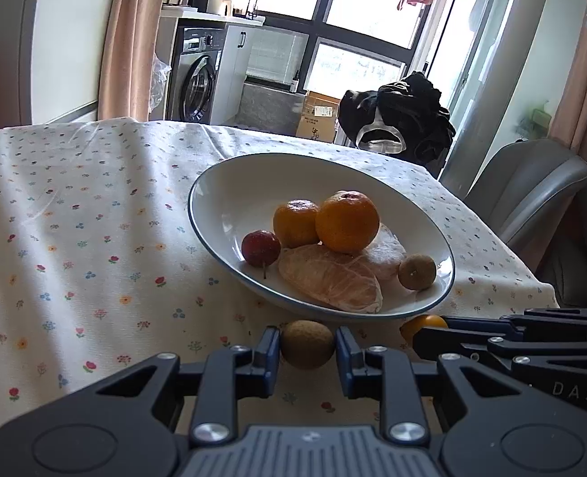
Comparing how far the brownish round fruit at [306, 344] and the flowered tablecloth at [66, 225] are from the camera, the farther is the flowered tablecloth.
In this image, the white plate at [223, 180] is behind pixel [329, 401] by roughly 102 millimetres.
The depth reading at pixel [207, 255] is 230 millimetres.
